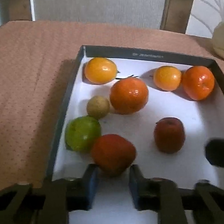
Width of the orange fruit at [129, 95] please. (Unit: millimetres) 40mm
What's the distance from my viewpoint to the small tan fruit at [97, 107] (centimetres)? 21cm
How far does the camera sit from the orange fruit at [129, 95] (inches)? 8in
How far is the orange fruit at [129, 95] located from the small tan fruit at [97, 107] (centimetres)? 3cm
